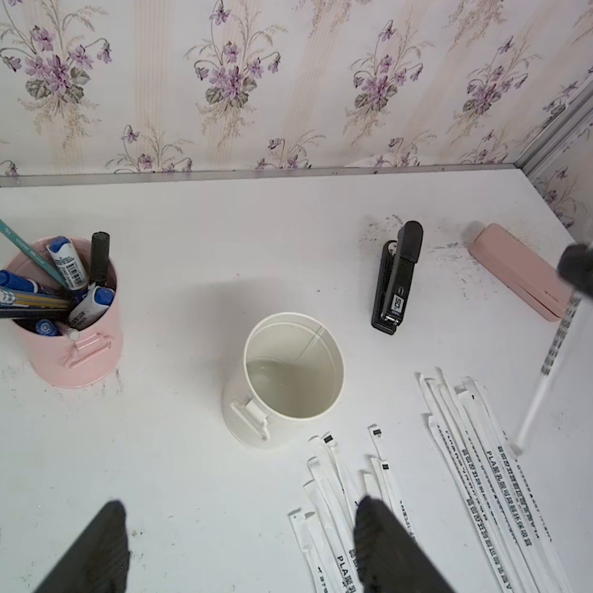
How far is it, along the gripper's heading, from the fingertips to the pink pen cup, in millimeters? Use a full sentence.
Only counting the approach direction, the pink pen cup is forward of the fingertip plane by 224 mm.

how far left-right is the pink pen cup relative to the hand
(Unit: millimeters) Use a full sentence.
The lateral offset of the pink pen cup from the gripper fingertips is 145 mm left.

